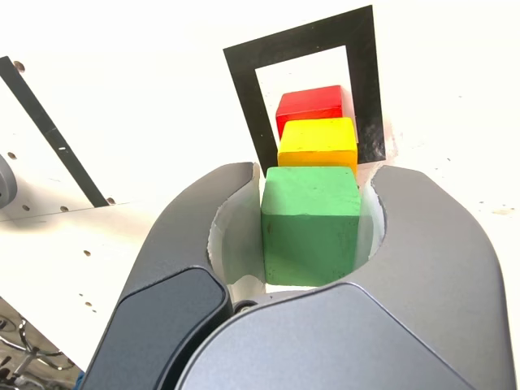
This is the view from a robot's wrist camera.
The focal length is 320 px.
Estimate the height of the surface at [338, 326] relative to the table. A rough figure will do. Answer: 19 centimetres
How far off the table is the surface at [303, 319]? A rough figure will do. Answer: 19 centimetres
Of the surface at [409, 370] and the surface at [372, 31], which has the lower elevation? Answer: the surface at [372, 31]
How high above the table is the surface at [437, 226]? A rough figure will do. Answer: 16 centimetres
